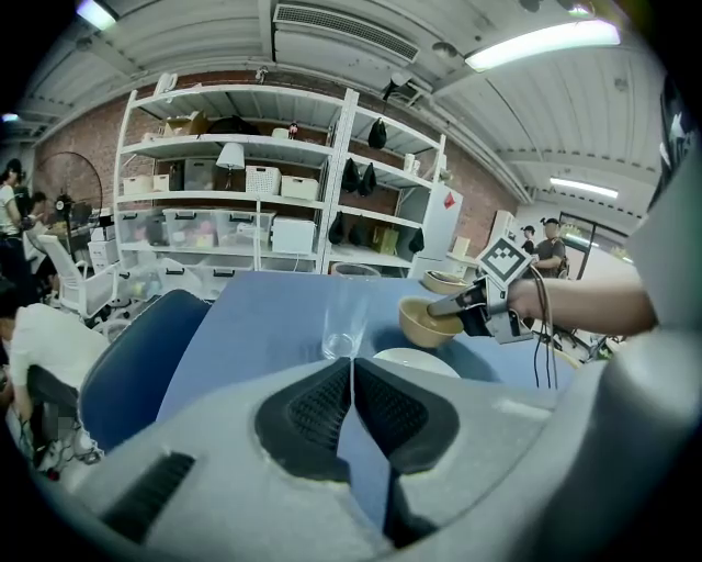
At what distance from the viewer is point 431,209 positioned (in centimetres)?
155.1

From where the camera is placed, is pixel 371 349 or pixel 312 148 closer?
pixel 371 349

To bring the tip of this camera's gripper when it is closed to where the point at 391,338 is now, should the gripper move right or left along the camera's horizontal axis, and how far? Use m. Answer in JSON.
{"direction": "right", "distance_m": 0.064}

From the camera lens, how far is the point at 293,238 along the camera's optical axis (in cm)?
117.5

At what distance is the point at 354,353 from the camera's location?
8.99 inches

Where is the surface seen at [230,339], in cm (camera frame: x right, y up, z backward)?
(-17.6, -9.2, -20.4)

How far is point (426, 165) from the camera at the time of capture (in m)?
2.002

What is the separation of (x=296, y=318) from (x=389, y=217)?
4.630 ft

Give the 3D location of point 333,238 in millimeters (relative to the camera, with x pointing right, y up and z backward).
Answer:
(-138, 315, -1326)

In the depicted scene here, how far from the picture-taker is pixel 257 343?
0.214 meters

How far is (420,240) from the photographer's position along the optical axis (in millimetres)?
1566

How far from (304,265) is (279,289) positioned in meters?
1.067

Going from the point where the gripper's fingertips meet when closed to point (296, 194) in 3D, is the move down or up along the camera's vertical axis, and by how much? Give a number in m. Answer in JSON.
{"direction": "up", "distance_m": 0.644}

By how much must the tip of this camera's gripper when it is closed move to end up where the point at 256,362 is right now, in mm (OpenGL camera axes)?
(-131, -58, -74)

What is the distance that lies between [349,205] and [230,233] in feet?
4.385

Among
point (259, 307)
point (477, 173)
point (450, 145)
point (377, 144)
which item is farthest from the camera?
point (477, 173)

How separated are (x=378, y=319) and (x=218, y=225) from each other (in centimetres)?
127.3

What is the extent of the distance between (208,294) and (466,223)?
3.903m

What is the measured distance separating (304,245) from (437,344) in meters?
1.158

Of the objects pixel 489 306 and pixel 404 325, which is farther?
pixel 404 325

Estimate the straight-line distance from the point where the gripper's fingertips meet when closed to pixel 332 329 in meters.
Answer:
0.102

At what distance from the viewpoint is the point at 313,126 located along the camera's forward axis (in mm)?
1375

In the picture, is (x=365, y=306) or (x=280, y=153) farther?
(x=280, y=153)

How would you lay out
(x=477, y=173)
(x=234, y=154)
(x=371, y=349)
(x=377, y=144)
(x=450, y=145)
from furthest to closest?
1. (x=477, y=173)
2. (x=450, y=145)
3. (x=377, y=144)
4. (x=234, y=154)
5. (x=371, y=349)

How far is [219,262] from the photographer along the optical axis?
1155mm

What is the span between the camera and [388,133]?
1301 millimetres

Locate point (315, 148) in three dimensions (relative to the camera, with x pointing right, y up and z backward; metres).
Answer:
(-0.263, 0.952, -1.033)
